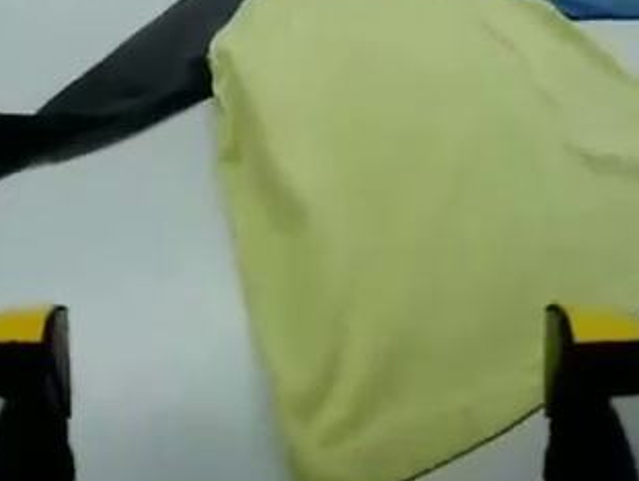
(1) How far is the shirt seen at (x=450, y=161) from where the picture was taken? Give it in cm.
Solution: 23.2 centimeters
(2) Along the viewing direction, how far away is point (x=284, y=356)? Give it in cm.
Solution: 17.3 centimeters
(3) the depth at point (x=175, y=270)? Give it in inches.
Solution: 7.6 inches
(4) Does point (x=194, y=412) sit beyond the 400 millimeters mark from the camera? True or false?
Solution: false
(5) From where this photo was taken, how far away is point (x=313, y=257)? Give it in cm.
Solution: 19.7 centimeters
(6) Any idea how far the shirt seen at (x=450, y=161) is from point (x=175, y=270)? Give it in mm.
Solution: 156 millimeters
